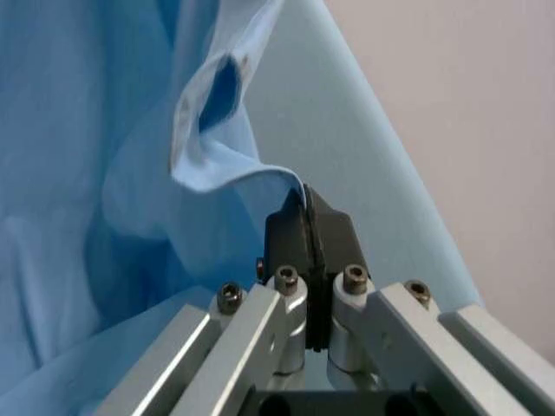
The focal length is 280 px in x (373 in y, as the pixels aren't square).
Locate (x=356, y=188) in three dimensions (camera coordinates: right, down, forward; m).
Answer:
(0.146, -0.028, 0.503)

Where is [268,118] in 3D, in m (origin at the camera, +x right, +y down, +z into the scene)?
(-0.012, -0.129, 0.532)

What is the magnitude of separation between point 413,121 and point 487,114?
137 mm

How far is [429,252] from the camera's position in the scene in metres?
0.50

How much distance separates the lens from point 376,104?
524 millimetres

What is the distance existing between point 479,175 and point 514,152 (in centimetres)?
6.8

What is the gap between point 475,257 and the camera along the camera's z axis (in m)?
0.58

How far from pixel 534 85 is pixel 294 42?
0.46 meters

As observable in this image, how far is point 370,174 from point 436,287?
0.18 meters

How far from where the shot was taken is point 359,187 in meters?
0.50

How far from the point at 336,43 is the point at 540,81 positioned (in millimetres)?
392

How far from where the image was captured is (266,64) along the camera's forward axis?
53.0 centimetres

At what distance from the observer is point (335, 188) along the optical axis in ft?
1.67

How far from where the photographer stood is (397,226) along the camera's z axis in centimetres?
49.8

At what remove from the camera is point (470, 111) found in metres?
0.56

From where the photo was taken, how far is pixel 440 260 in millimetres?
499

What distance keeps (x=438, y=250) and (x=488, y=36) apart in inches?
13.22

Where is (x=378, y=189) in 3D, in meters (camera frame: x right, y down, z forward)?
(0.185, -0.027, 0.503)
